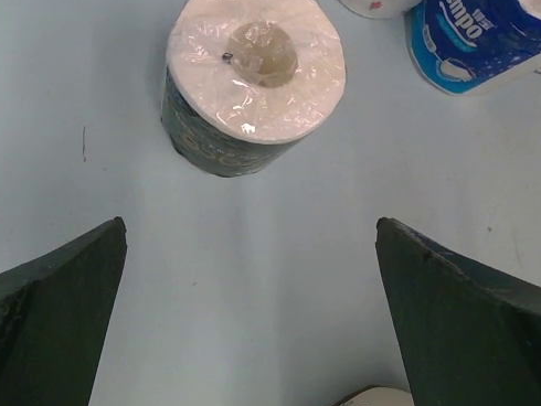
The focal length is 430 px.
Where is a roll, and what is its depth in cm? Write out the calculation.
Location: (256, 77)
Edge pixels: (189, 0), (295, 143)
Size in the image = √((295 - 189)² + (143 - 0)²) = 178 px
Physical size ≈ 9.4 cm
Distance from the camera = focal length × physical size / size in the image = 430 × 9.4 / 178 = 22.7 cm
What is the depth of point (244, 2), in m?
0.235
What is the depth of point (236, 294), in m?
0.304
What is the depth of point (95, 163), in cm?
29.6
